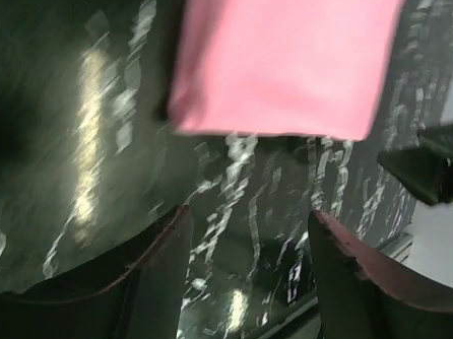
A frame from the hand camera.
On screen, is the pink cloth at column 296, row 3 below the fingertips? no
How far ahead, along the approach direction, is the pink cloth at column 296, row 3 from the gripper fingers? approximately 0.145 m
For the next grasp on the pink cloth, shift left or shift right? right
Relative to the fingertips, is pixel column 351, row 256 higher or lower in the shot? lower
